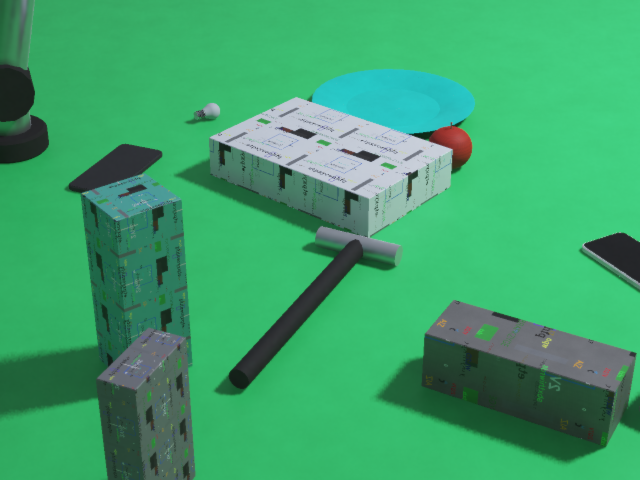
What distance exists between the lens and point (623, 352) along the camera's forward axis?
3.877ft

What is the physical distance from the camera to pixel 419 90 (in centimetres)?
193.2

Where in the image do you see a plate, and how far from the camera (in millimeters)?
(398, 99), 1903 millimeters

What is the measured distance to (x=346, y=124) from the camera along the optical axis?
1684 millimetres

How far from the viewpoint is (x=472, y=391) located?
1213mm

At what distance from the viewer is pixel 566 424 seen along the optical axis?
1.172m

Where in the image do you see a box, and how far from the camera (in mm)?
[331, 165], 1569 mm

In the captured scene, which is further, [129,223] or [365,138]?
[365,138]

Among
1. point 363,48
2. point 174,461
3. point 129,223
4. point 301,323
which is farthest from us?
point 363,48

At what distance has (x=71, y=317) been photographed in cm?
135.9

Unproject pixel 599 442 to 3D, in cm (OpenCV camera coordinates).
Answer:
(27.8, 20.2, 116.1)

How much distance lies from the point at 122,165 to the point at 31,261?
26.6 cm

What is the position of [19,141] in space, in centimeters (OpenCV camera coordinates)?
(-43.7, -14.3, 169.6)

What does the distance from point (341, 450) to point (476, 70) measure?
1.034 meters

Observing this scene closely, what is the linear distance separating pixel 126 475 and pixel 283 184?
0.633 metres

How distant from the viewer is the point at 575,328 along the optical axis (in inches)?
52.77

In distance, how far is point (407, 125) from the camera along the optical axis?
71.46 inches

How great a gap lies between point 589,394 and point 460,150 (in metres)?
0.590

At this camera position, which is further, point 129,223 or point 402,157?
point 402,157
